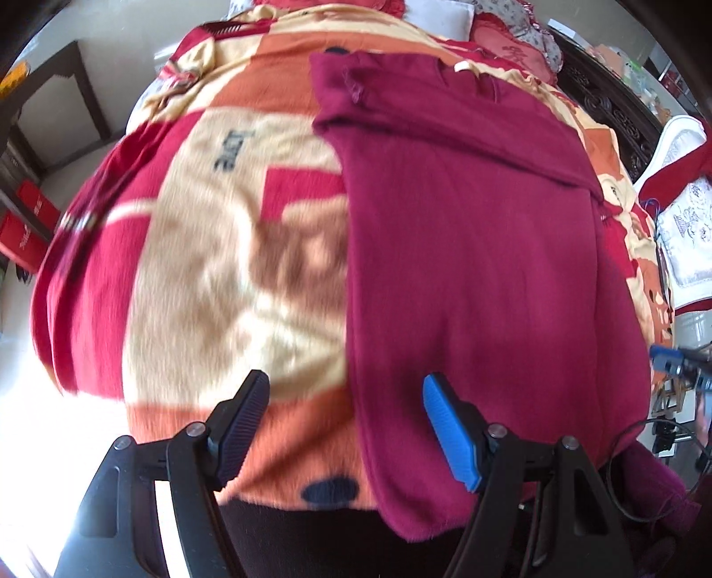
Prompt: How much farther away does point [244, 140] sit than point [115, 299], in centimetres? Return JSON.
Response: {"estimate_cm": 6.8}

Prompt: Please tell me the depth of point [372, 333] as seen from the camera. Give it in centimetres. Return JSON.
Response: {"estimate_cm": 14.1}

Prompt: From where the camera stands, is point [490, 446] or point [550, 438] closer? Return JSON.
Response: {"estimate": "point [490, 446]"}

